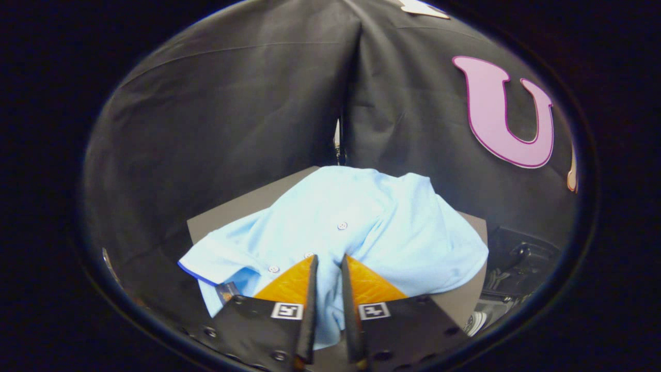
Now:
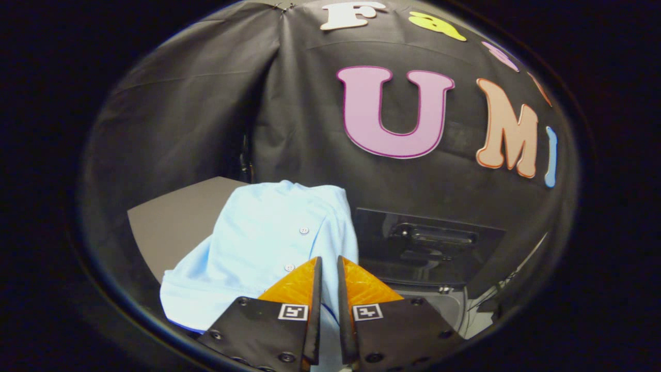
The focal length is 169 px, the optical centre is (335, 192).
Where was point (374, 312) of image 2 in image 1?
on the gripper
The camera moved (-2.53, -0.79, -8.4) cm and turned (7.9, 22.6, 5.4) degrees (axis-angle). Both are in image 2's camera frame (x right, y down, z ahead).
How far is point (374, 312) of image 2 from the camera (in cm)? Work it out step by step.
Same point in image 1: it moves with the camera, so can't triangulate
Estimated depth ≈ 5.8 cm
